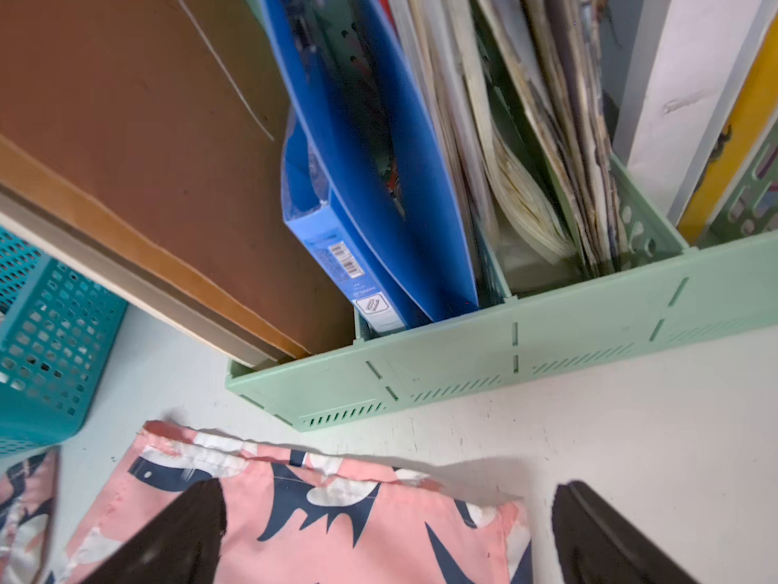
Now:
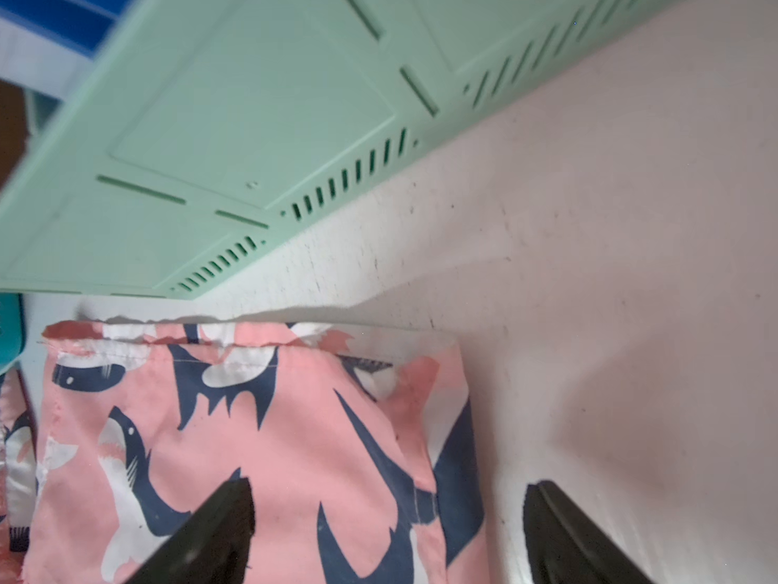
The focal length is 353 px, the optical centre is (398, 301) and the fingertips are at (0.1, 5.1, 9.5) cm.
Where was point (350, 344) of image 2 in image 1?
[442, 491]
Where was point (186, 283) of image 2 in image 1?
[315, 420]
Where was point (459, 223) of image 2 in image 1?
[518, 431]
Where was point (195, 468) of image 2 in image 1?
[267, 580]
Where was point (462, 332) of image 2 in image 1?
[518, 498]
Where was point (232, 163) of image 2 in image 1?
[419, 369]
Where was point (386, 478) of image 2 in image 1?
out of view
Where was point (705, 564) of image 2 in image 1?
out of view
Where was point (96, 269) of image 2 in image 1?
[282, 396]
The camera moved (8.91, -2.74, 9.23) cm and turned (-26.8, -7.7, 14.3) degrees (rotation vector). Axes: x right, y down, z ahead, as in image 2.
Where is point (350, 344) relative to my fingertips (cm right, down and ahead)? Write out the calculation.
Match in image 1: (442, 491)
Lens distortion: small
Without the rotation = (442, 491) rotated by (26.8, 7.7, -14.3) degrees = (506, 294)
Parallax in x = 506 - 350 = 156 px
Pixels from centre = 506 - 398 = 108 px
Depth = (focal length × move right - pixels from centre × move ahead) / parallax = (353 × 8.91 - 108 × 9.23) / 156 = (3145.23 - 996.84) / 156 = 2148.39 / 156 = 13.8 cm
Right of the camera ≈ -1.9 cm
Down from the camera ≈ 1.5 cm
Offset = (right, down, depth) - fingertips = (-1.9, 1.5, 13.8) - (0.1, 5.1, 9.5) = (-2.0, -3.6, 4.3) cm
Between the fingers? no
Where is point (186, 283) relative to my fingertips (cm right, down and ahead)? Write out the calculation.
Match in image 1: (315, 420)
Lens distortion: small
Without the rotation = (315, 420) rotated by (26.8, 7.7, -14.3) degrees = (377, 261)
Parallax in x = 377 - 186 = 191 px
Pixels from centre = 377 - 398 = -21 px
Depth = (focal length × move right - pixels from centre × move ahead) / parallax = (353 × 8.91 - (-21) × 9.23) / 191 = (3145.23 - (-193.83)) / 191 = 3339.06 / 191 = 17.5 cm
Right of the camera = (x - centre x) × depth / focal length = (186 - 398) × 17.5 / 353 = -10.5 cm
Down from the camera = (y - centre y) × depth / focal length = (283 - 301) × 17.5 / 353 = -0.9 cm
Offset = (right, down, depth) - fingertips = (-10.5, -0.9, 17.5) - (0.1, 5.1, 9.5) = (-10.6, -6.0, 8.0) cm
Between the fingers? no
